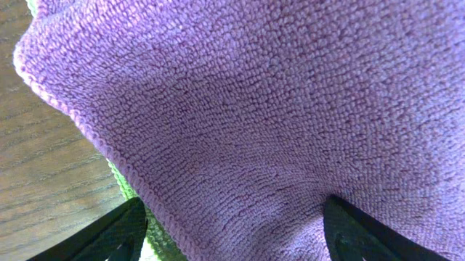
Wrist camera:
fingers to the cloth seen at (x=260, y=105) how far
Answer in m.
0.052 m
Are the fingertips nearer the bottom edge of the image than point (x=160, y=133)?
yes
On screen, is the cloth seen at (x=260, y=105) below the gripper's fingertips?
no
